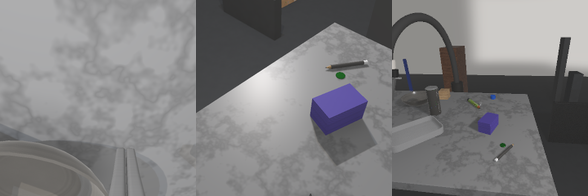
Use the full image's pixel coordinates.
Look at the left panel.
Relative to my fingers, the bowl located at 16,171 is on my left.
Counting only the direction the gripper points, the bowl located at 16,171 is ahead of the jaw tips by 3.1 centimetres.
